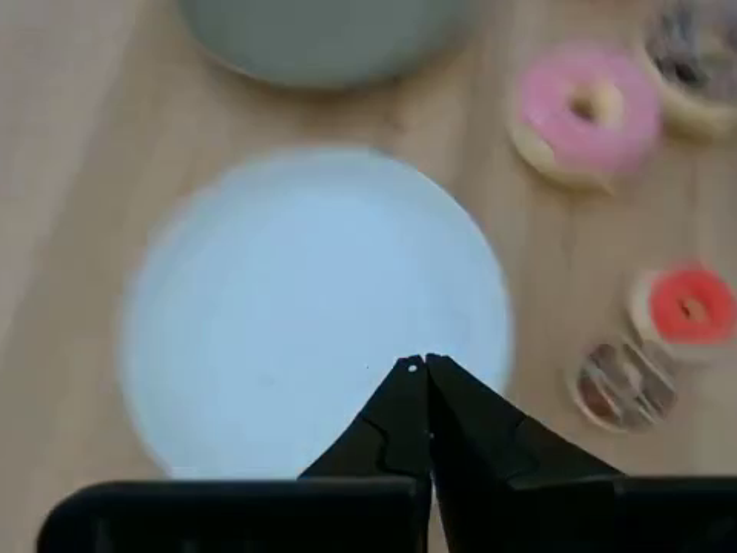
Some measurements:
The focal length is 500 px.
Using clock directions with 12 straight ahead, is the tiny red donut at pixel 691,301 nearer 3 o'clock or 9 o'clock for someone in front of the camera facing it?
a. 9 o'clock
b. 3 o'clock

a. 9 o'clock

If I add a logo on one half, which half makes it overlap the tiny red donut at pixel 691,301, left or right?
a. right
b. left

a. right

